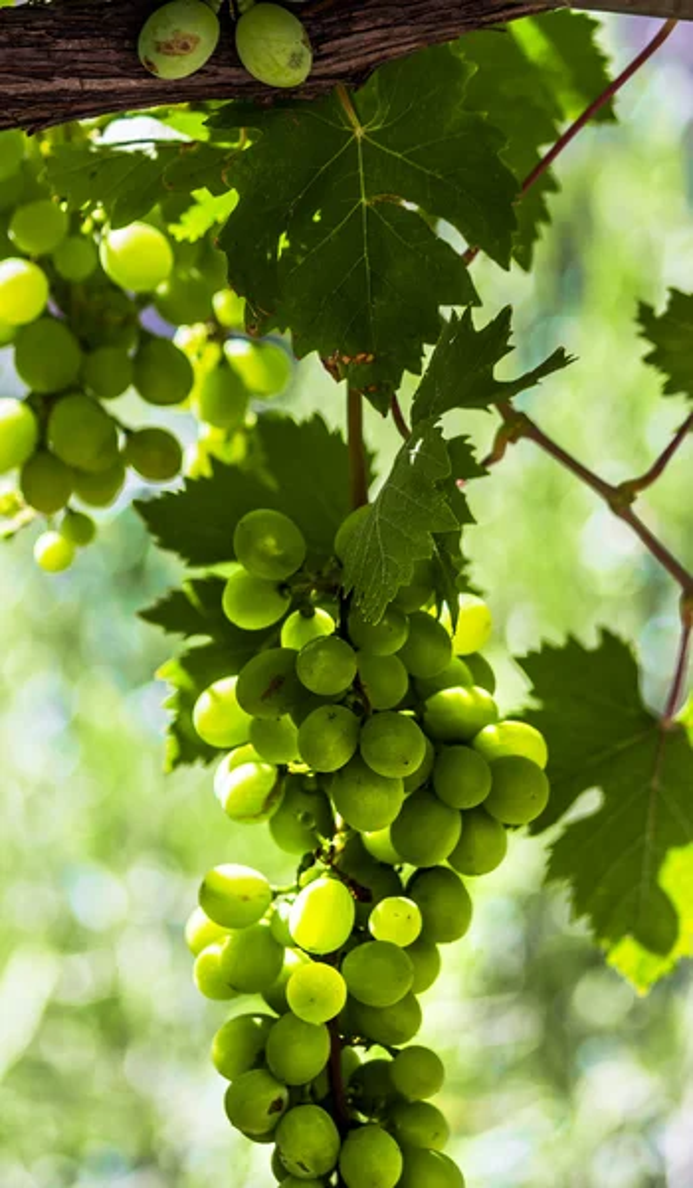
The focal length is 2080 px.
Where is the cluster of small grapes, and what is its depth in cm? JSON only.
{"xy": [365, 848], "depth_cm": 52.5}
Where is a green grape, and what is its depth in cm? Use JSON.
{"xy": [323, 915], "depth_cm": 49.8}
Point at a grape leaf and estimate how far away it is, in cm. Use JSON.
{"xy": [365, 212], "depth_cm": 52.6}
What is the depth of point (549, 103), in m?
0.641
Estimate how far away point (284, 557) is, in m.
0.532
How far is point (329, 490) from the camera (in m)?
0.629
